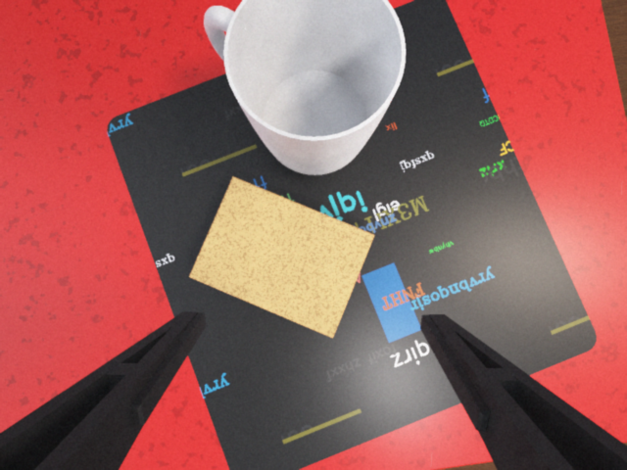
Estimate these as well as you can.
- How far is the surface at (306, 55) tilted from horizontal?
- 85°
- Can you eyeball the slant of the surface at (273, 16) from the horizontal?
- 88°
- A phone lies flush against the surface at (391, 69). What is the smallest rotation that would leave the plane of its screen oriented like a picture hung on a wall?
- 1°
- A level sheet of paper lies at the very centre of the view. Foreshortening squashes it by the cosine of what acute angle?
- 3°
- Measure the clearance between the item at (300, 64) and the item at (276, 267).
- 0.8 in
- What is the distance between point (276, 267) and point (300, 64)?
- 5.5 in
